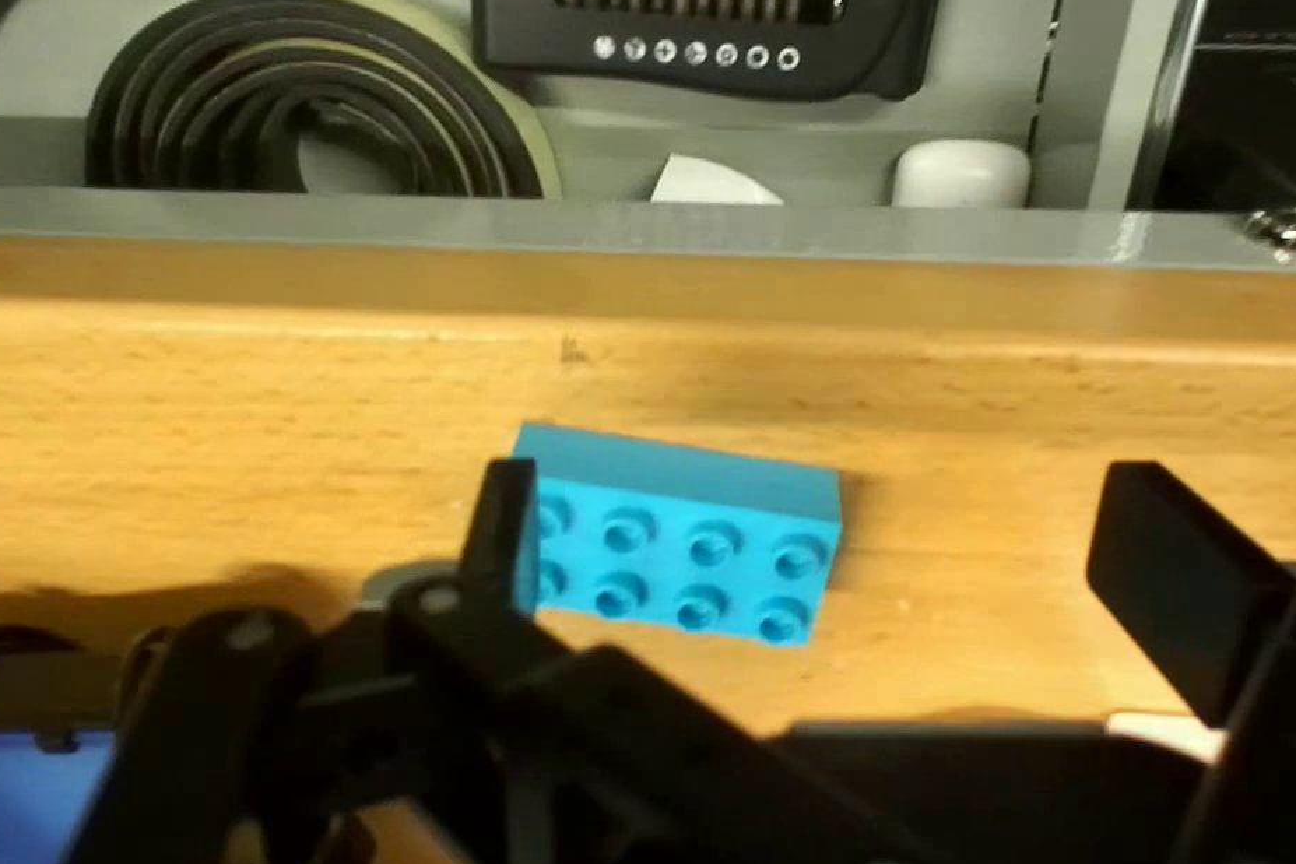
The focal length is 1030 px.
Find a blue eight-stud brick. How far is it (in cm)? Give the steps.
Position in the image: (685, 540)
Edge pixels: (658, 625), (683, 446)
Apparent size = sqrt((683 - 658)^2 + (625 - 446)^2) = 181 px
Physical size ≈ 3.6 cm
Distance = focal length * physical size / apparent size = 1030 * 3.6 / 181 = 20.5 cm
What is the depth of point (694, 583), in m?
0.200
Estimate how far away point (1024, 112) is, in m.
0.326
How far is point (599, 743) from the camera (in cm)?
8.4
